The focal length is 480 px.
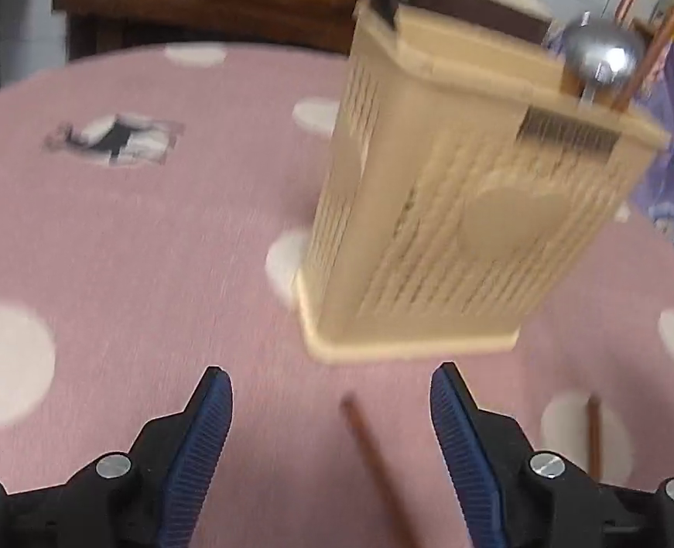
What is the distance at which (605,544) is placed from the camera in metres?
0.063

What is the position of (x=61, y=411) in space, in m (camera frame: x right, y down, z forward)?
(-0.121, 0.062, 0.178)

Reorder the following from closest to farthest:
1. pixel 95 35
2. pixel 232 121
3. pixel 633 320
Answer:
pixel 633 320 < pixel 232 121 < pixel 95 35

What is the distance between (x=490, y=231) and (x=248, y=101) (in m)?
0.302

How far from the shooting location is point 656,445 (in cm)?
24.2

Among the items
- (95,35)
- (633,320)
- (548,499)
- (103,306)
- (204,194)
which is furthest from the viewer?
(95,35)

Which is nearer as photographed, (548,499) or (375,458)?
(548,499)

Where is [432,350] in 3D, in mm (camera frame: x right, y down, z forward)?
(52, 42, 254)

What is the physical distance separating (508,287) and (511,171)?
0.256 feet

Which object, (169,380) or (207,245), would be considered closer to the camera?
(169,380)

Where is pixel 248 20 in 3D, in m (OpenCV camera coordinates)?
(-0.134, -0.383, 0.638)

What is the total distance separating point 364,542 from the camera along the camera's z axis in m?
0.174

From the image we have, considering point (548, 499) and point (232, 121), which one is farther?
point (232, 121)

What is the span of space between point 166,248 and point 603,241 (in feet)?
1.248

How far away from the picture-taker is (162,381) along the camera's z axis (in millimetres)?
204

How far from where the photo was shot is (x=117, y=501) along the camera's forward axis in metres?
0.068

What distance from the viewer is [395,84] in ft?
0.455

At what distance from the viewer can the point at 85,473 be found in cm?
7.1

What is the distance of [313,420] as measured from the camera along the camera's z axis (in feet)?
0.694

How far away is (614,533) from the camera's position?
63 mm

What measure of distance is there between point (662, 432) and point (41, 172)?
0.459 metres

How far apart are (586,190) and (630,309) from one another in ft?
0.704

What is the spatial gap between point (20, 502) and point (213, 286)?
0.189 meters
